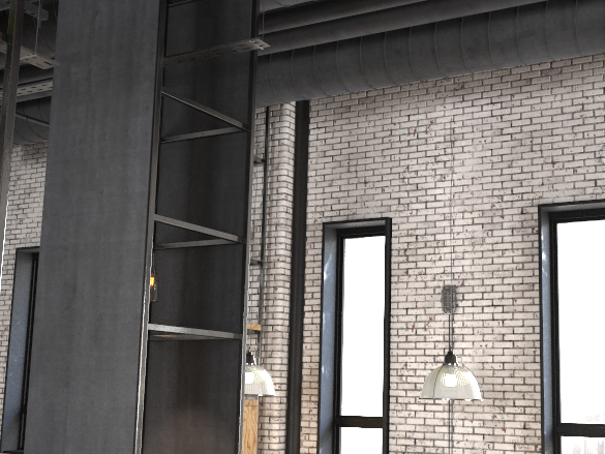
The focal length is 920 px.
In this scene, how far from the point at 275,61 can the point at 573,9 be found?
282cm

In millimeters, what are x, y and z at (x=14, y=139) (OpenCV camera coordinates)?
(-3297, -1009, 10733)

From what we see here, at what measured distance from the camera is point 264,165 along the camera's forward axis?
1008 cm

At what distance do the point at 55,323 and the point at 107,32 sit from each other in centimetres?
177

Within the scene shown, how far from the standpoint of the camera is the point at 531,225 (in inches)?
348

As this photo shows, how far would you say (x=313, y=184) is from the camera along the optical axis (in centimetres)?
1025

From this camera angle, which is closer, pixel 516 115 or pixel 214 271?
pixel 214 271

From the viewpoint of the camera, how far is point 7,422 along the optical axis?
1216cm

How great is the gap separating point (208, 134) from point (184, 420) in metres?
1.93

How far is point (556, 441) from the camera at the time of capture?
8578 mm

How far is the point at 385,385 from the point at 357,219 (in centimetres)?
178

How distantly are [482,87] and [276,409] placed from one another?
398 centimetres

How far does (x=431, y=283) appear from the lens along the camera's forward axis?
9.28m

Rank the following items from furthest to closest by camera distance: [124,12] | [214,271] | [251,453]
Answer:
[251,453] > [214,271] > [124,12]

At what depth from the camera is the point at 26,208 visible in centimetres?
1265

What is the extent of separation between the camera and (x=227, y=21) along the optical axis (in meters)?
6.46

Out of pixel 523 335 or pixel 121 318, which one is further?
pixel 523 335

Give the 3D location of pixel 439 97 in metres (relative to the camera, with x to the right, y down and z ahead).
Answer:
(1.44, -1.36, 9.60)

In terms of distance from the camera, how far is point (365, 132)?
10010mm

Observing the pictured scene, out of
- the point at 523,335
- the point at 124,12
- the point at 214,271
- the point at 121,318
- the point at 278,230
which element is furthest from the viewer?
the point at 278,230

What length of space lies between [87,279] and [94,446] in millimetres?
946

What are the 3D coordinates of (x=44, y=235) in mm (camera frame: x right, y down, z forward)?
(-1551, 51, 5622)

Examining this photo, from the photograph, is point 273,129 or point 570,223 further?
point 273,129
